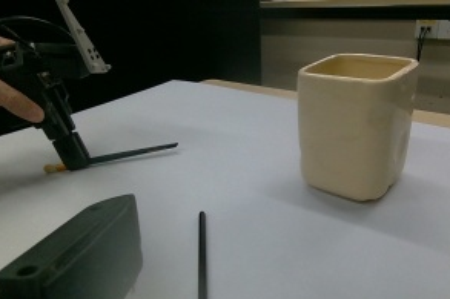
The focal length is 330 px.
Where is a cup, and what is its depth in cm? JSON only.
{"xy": [355, 86], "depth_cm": 23.9}
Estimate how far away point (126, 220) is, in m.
0.08
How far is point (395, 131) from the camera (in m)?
0.26
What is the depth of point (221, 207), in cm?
30.6
